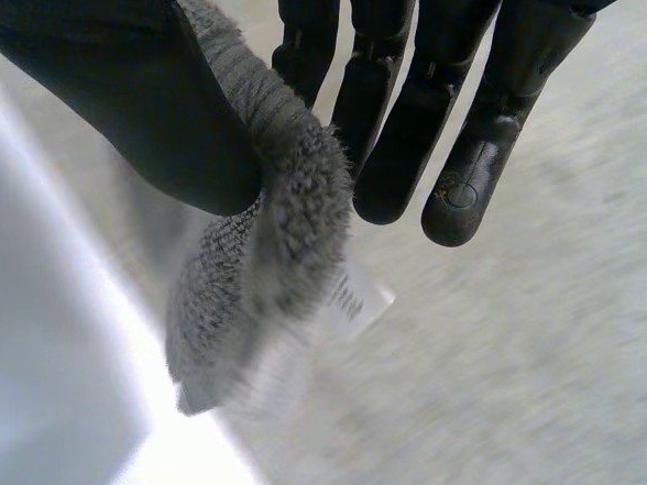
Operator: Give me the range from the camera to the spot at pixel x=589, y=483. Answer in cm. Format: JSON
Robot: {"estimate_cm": 53.3}
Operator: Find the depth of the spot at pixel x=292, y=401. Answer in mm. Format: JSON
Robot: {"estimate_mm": 591}
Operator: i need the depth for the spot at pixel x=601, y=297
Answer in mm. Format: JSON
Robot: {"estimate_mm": 541}
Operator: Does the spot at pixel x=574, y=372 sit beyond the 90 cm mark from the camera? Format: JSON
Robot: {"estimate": false}
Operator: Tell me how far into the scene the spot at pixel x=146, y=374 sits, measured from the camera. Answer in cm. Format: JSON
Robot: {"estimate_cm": 54.1}
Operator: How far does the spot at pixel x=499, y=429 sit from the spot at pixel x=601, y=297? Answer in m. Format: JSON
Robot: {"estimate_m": 0.209}
